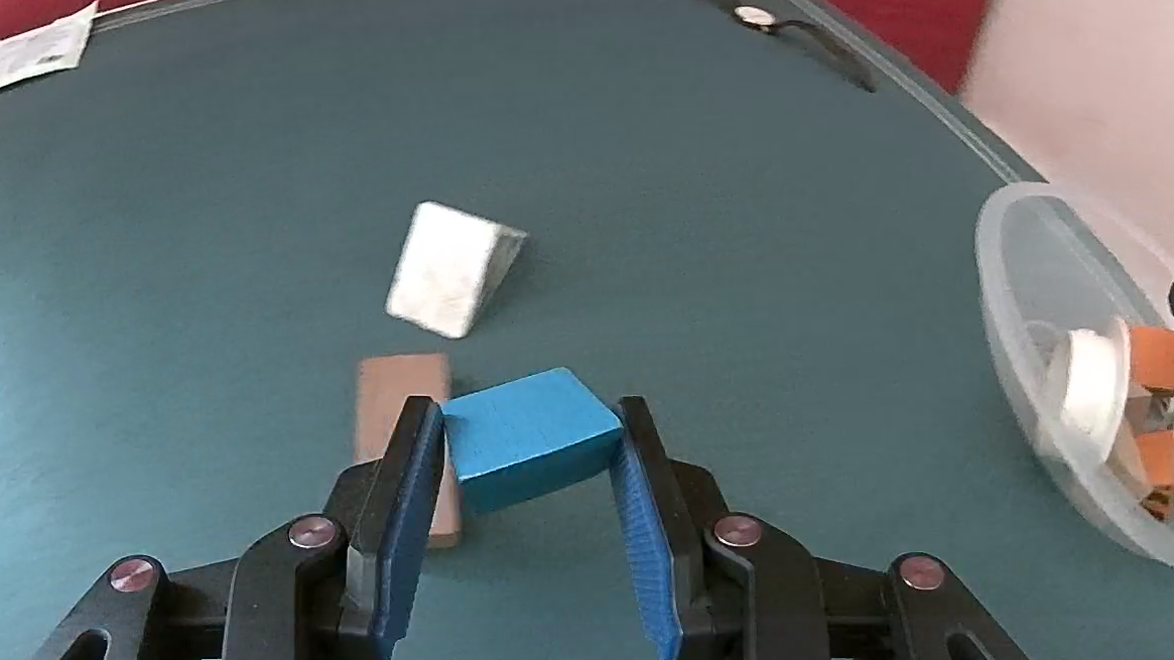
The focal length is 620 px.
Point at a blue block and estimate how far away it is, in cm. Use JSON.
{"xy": [530, 436], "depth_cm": 10.7}
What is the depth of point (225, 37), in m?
0.37
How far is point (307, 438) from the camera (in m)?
0.18
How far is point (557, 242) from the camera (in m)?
0.24
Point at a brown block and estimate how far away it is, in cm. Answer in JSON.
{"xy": [396, 378], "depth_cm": 17.9}
